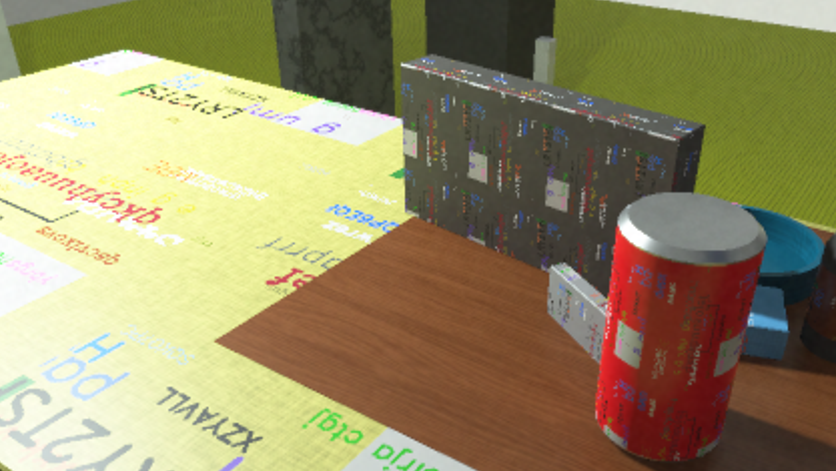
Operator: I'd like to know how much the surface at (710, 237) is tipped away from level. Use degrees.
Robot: 0°
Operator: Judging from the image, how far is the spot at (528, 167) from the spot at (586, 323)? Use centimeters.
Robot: 12cm
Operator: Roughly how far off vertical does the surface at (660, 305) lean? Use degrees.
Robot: 0°
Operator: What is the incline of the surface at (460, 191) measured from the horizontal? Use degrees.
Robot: 90°
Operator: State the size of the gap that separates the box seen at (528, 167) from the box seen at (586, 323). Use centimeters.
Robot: 3cm
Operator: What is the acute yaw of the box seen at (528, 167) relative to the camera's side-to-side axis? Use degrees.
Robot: 44°
